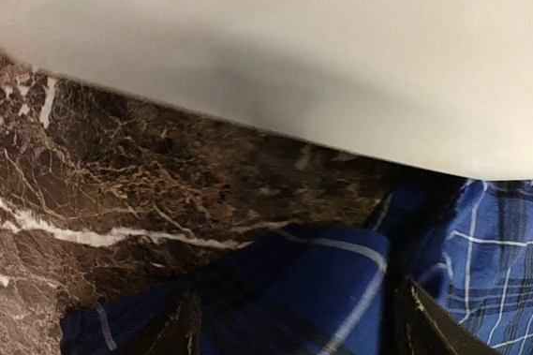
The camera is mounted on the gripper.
How far apart are the fingertips and the plaid sleeve seen at column 309, row 272, in cm?
3.8 cm
